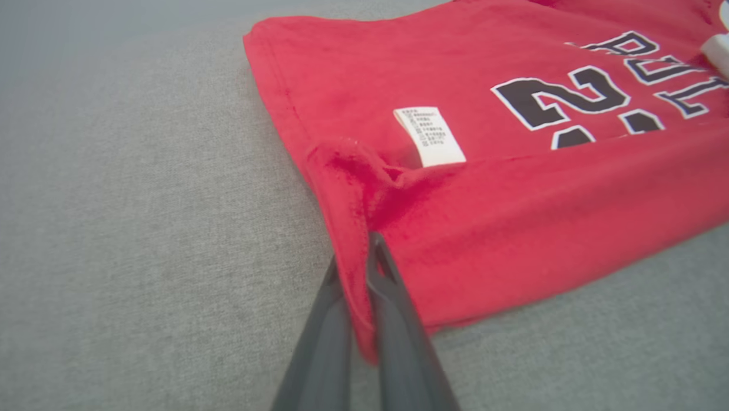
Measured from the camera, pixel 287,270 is 13.2cm away.
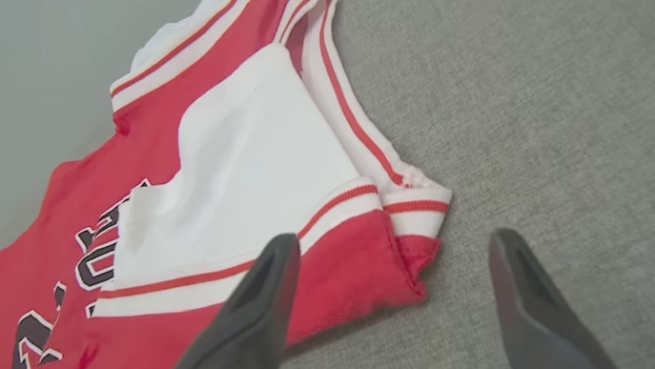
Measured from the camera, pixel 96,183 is 32.6cm away.
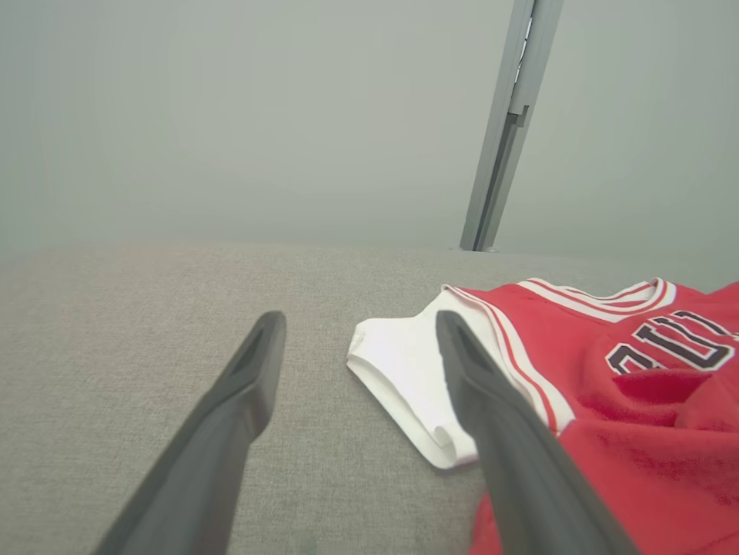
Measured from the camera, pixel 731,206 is 68.1cm away.
